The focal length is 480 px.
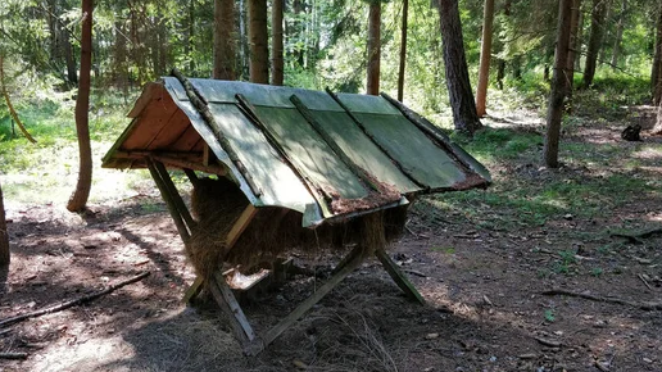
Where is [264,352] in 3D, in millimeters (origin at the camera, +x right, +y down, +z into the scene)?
(-589, 1478, 4240)

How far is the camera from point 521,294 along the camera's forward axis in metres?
5.85

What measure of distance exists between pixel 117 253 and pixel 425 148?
4704mm

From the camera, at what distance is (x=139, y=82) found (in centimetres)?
941

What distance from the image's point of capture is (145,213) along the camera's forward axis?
9235mm

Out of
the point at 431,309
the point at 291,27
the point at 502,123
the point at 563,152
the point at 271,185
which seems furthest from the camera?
the point at 291,27

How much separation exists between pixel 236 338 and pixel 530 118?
628 inches

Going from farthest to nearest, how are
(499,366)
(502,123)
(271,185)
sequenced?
1. (502,123)
2. (499,366)
3. (271,185)

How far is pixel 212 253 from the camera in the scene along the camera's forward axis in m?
4.43

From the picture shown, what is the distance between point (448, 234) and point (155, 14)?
7164 millimetres

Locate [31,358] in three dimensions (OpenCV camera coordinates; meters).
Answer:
(-2.66, 1.53, 4.17)

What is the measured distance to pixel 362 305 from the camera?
526 centimetres

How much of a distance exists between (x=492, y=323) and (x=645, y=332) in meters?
1.46

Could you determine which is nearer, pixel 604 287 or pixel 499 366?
pixel 499 366

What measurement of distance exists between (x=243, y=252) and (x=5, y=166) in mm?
12379

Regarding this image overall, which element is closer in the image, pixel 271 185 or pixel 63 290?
pixel 271 185

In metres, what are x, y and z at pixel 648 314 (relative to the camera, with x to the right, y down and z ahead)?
(3.40, 1.38, 5.24)

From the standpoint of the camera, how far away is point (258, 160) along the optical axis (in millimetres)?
3714

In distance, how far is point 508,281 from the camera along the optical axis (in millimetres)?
6220

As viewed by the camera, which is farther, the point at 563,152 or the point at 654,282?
the point at 563,152

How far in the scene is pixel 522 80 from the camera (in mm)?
24440

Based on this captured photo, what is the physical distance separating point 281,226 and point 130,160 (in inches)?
80.8

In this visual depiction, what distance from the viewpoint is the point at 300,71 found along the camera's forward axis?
2504cm
